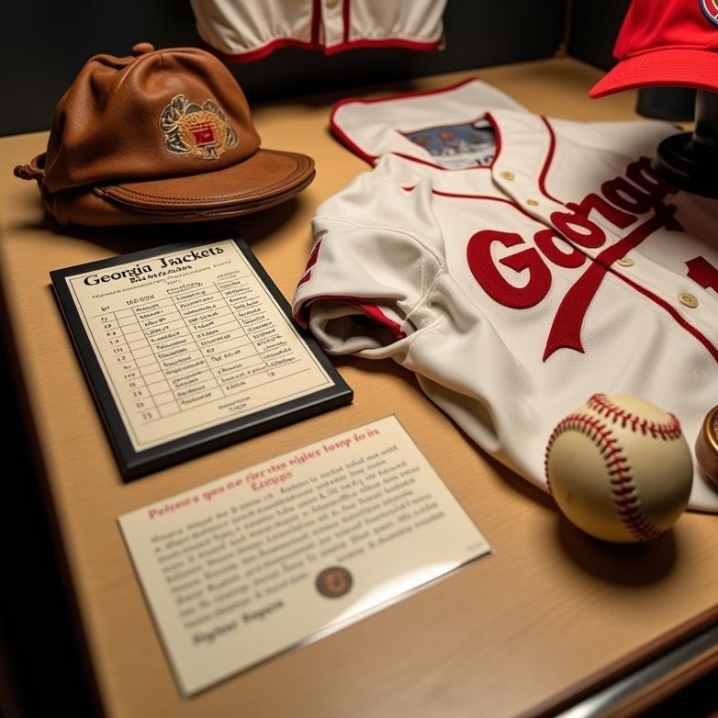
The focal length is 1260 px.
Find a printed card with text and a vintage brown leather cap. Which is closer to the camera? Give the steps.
Printed card with text: at (294, 549), depth ≈ 64.6 cm
Vintage brown leather cap: at (158, 143), depth ≈ 85.2 cm
Depths: 64.6 < 85.2
Closer: printed card with text
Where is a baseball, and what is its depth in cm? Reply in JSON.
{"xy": [620, 468], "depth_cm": 62.2}
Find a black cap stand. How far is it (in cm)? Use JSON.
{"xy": [717, 152], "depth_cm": 93.2}
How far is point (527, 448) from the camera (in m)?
0.69
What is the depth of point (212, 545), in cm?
64.8
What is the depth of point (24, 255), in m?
0.85
